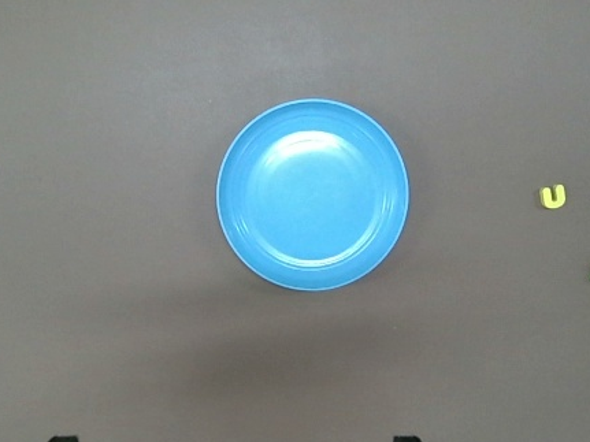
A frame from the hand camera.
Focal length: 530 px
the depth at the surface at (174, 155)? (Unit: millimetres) 562 millimeters
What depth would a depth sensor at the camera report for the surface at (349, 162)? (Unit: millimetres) 564 millimeters
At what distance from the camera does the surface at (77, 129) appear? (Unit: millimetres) 554 millimeters
